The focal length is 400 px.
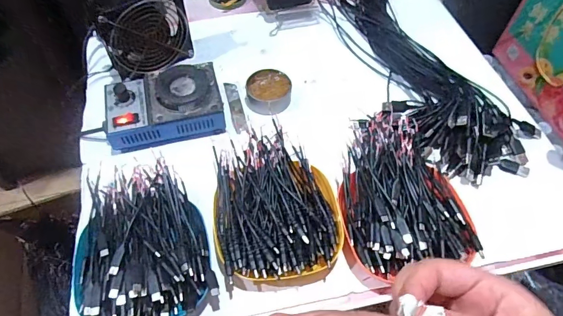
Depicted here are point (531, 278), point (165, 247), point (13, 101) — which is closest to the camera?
point (165, 247)

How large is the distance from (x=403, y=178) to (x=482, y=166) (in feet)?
0.419

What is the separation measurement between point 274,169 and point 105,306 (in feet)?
0.720

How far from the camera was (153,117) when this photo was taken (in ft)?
1.638

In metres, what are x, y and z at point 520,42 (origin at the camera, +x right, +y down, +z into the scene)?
(0.539, -0.261, 0.927)

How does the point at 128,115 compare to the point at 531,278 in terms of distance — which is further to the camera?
the point at 531,278

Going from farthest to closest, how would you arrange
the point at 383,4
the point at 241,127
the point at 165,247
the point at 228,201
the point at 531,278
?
the point at 531,278 > the point at 383,4 > the point at 241,127 > the point at 228,201 > the point at 165,247

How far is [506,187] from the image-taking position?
49.4cm

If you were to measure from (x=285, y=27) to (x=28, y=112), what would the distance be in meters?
0.839

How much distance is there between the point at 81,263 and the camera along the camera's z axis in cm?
40.4

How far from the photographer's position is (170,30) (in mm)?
573

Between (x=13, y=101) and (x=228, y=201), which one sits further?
(x=13, y=101)

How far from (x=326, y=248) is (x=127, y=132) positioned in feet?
0.928

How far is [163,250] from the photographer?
39.0 cm

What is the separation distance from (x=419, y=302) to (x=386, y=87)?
411 millimetres

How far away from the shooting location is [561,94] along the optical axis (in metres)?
0.866

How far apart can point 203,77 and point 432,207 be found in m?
0.321

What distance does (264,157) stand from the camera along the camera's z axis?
0.453 m

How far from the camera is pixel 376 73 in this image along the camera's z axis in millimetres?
605

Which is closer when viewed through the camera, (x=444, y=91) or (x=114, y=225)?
(x=114, y=225)

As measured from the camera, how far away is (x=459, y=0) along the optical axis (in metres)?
0.991

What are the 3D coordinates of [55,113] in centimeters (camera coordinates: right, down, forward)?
(-66.9, -13.2, 116.0)

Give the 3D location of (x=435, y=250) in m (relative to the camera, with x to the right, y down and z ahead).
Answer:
(0.154, 0.094, 0.402)
